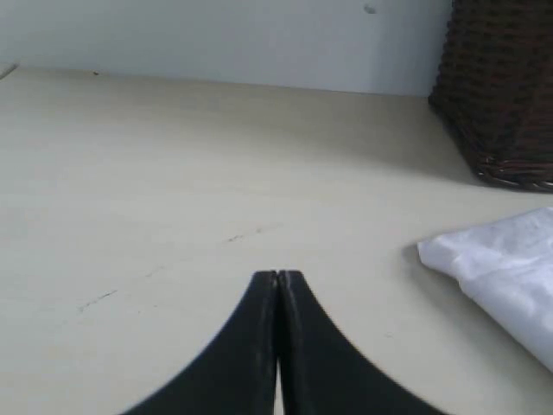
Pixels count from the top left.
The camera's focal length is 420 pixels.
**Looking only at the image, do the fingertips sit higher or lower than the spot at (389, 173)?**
Lower.

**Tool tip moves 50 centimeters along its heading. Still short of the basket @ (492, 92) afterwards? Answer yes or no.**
No.

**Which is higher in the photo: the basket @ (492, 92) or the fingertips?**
The basket @ (492, 92).

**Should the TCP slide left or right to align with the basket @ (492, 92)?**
right

